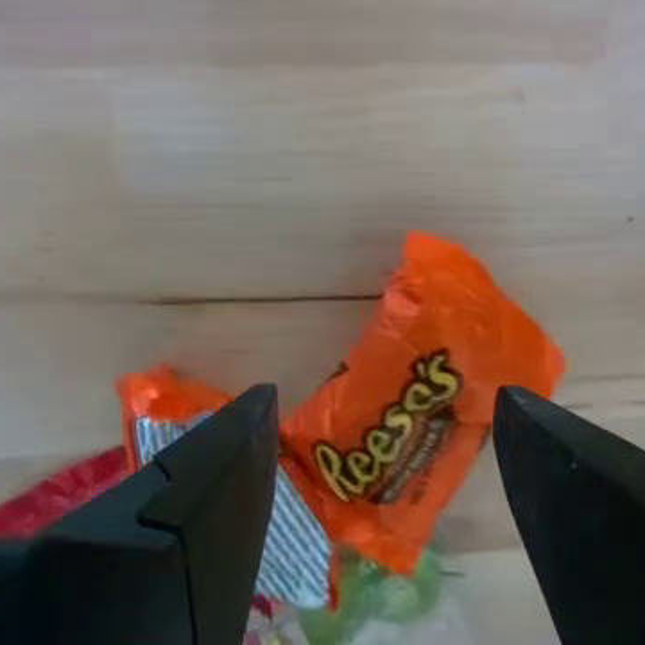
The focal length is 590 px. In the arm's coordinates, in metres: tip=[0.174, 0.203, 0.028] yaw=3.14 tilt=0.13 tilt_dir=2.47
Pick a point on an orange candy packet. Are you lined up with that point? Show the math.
Orange candy packet: pixel (387, 432)
Spot straight below the gripper: (391, 386)
Gap right in the picture ≈ 0.000 m
Gap up in the picture ≈ -0.010 m
Picture right, in the arm's axes = (cos(yaw), sin(yaw)) = (cos(3.14), sin(3.14)) = (-1.000, 0.002)
Picture up, in the arm's axes = (-sin(yaw), cos(yaw)) = (-0.002, -1.000)
Move = gap right · picture right + gap up · picture up = 0.000 · (-1.000, 0.002) + (-0.010) · (-0.002, -1.000) = (0.000, 0.010) m
Target = tip + move = (0.174, 0.203) + (0.000, 0.010) = (0.174, 0.213) m
Length of the move = √(0.000² + 0.010²) = 0.010 m
Lined up (within 0.02 m)? 0.010 < 0.02, so yes
